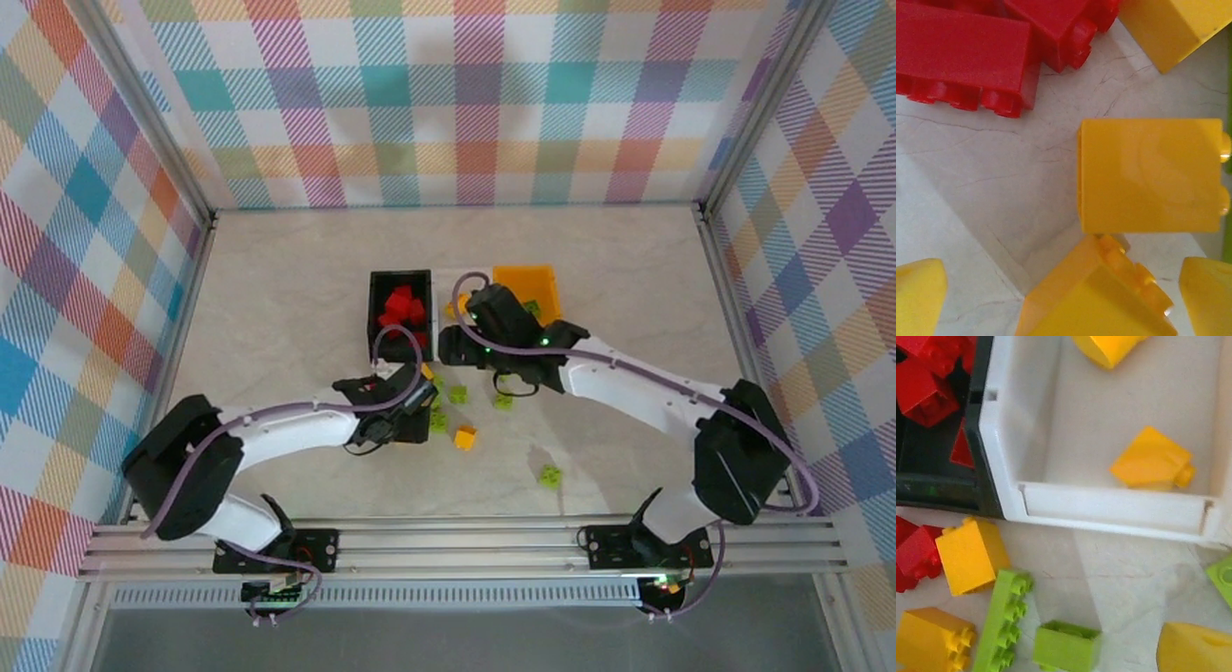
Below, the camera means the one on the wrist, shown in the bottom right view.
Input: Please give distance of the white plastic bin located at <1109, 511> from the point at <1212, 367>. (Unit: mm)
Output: 112 mm
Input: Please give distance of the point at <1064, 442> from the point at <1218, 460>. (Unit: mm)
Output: 94 mm
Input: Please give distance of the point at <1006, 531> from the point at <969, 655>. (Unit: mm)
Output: 86 mm
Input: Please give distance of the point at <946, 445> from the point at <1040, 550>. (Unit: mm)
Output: 108 mm
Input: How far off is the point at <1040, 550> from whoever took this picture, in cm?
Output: 24.6 cm
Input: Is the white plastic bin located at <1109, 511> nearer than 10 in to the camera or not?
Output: yes
